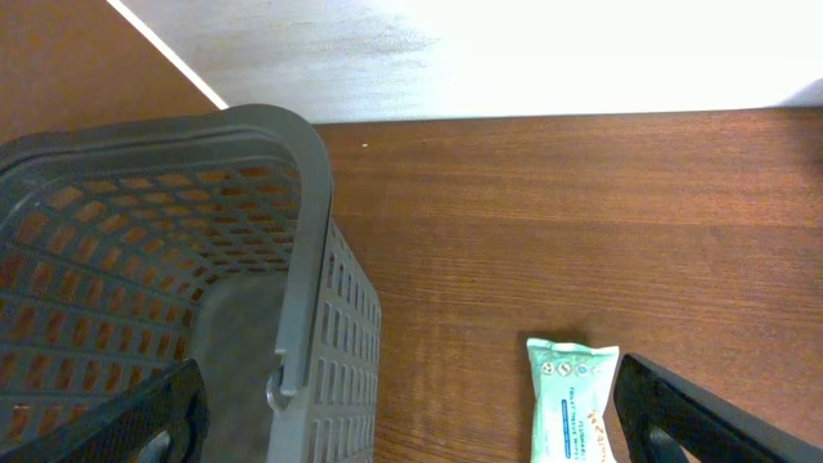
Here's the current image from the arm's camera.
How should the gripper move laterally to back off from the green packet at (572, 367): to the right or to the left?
Left
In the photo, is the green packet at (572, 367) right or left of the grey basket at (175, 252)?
Right
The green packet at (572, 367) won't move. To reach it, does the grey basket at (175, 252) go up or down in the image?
Down
